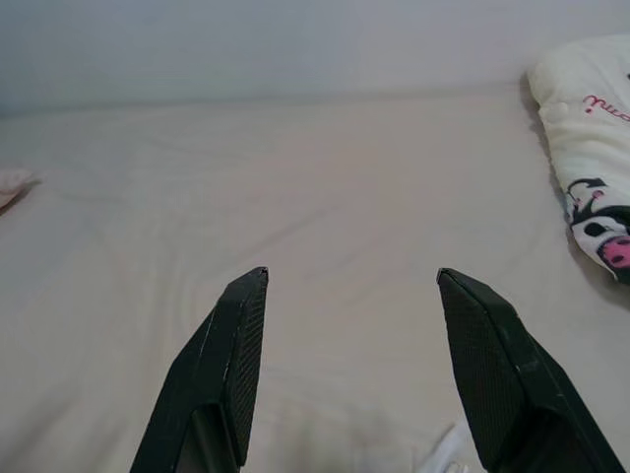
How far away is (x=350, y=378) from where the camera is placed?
389 mm

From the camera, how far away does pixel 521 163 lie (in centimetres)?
59.7

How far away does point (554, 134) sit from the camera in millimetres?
578

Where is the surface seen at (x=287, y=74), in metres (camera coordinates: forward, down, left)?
(0.831, -0.330, 0.057)

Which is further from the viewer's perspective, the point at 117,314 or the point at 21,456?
the point at 117,314

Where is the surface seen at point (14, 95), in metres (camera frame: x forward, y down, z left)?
(0.938, -0.326, 0.711)

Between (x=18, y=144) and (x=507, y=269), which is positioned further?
(x=18, y=144)

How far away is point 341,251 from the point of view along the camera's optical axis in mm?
515

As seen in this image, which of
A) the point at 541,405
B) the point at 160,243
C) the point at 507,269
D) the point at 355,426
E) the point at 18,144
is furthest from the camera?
the point at 18,144

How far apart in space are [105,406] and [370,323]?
0.935ft

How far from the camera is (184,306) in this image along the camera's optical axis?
18.94 inches

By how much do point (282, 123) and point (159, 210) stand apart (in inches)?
12.01

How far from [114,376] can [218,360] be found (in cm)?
42.6

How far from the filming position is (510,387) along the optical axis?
7.1 cm

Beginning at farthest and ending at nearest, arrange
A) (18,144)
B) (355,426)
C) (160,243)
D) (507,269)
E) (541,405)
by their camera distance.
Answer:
(18,144) → (160,243) → (507,269) → (355,426) → (541,405)

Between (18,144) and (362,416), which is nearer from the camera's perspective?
(362,416)

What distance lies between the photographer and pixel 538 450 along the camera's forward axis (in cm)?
6.8

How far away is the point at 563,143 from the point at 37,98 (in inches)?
42.78

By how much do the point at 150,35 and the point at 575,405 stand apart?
94.8cm

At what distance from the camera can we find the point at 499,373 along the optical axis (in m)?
0.07

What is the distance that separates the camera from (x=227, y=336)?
77 mm

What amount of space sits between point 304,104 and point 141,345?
1.891ft

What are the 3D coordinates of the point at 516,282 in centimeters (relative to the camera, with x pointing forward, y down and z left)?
(44.6, 5.5, -22.5)
